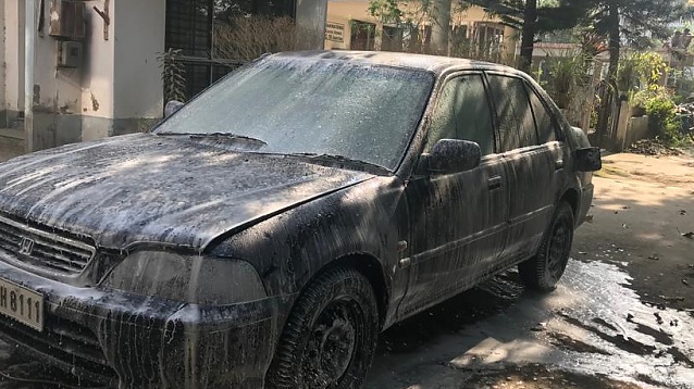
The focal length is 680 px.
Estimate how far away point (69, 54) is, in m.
7.457
